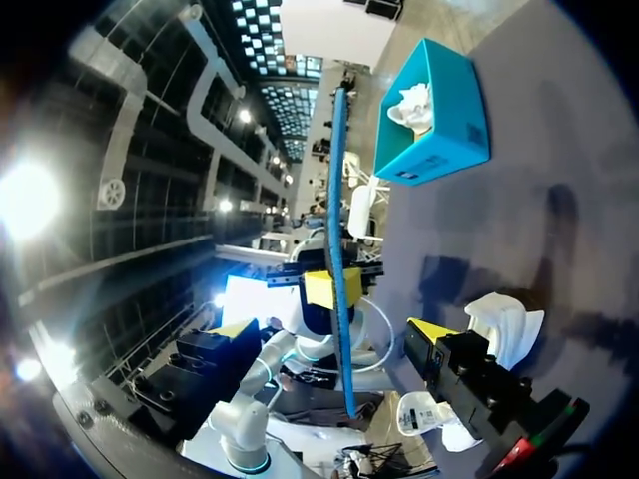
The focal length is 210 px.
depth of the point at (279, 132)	692.0 centimeters
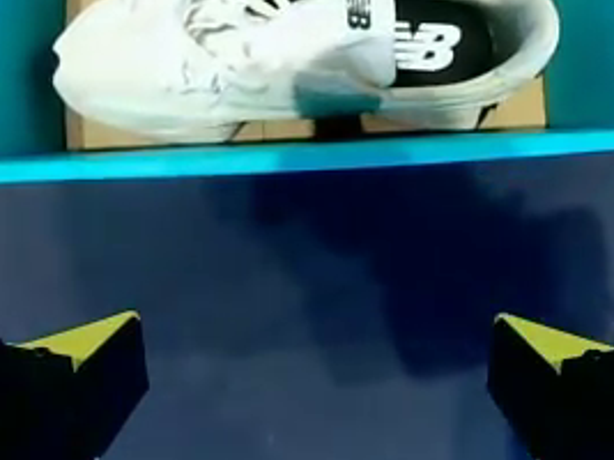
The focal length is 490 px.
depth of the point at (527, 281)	35.5 centimeters
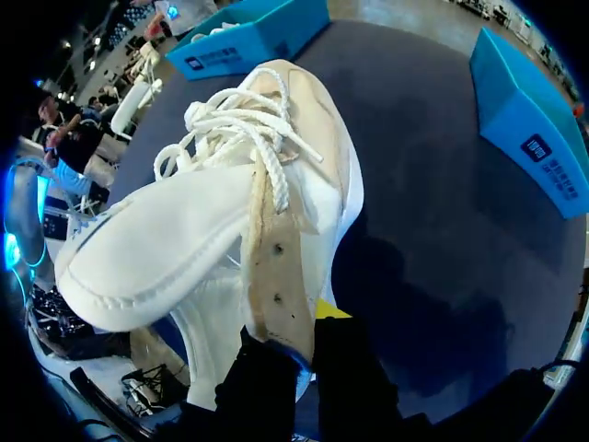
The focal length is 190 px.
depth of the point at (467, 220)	20.7 centimeters
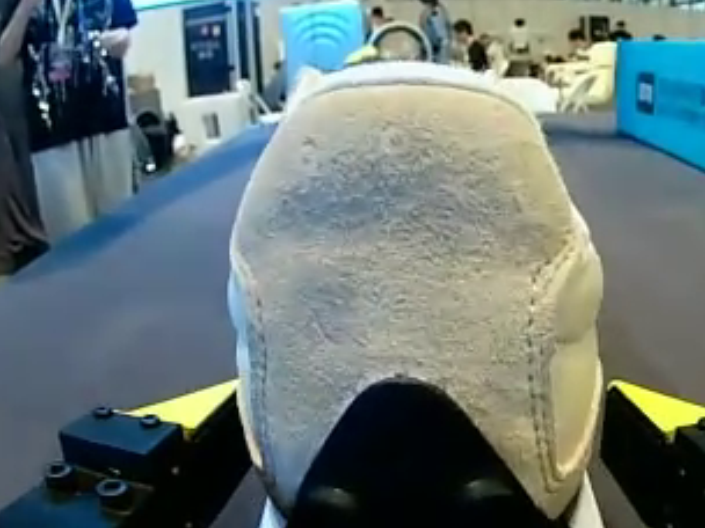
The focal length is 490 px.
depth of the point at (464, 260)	6.2 centimeters
